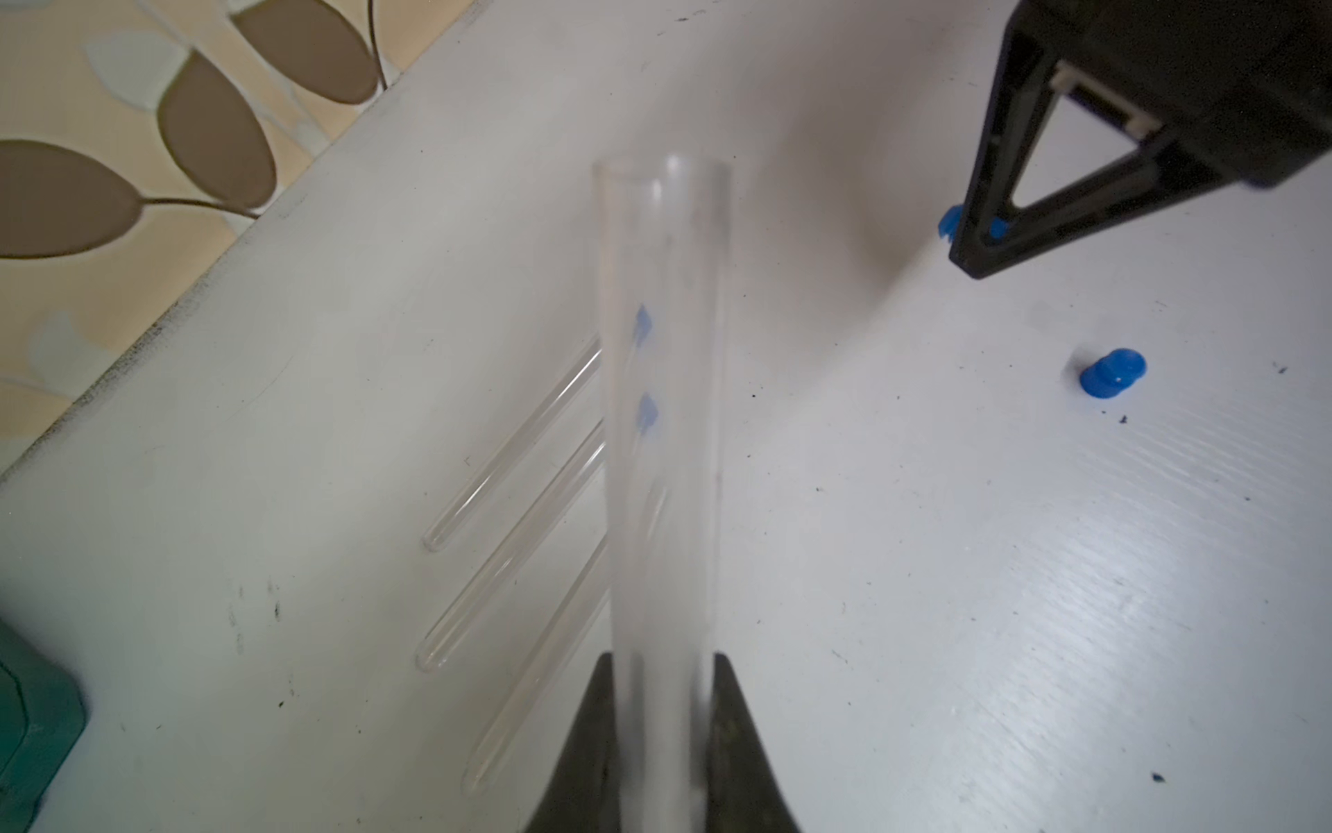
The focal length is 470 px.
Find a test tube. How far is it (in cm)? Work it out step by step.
Pixel: (552, 406)
Endpoints: (426, 547), (600, 350)
Apparent size = sqrt((600 - 426)^2 + (547 - 350)^2) = 263 px
Real size: about 13.8 cm
Depth = focal length * real size / apparent size = 470 * 13.8 / 263 = 24.7 cm
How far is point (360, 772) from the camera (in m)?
0.22
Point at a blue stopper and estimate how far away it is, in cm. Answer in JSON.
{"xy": [1121, 366], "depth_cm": 19.8}
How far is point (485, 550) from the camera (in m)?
0.24
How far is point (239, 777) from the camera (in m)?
0.23
